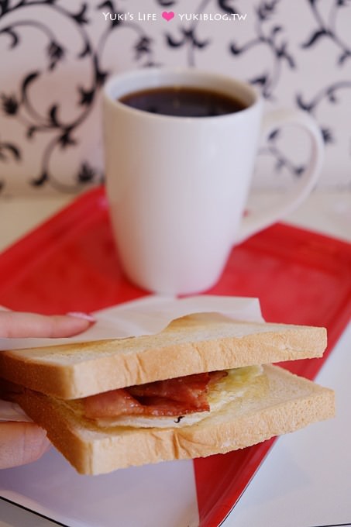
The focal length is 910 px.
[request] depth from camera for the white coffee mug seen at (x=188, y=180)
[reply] approximately 45.2 cm
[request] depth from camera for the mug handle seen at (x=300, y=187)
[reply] approximately 49.7 cm
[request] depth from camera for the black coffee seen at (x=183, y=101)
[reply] approximately 47.7 cm
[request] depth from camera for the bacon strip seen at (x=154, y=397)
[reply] approximately 37.3 cm
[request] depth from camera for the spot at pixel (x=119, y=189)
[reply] approximately 47.1 cm
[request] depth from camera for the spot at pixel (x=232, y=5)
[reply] approximately 51.2 cm
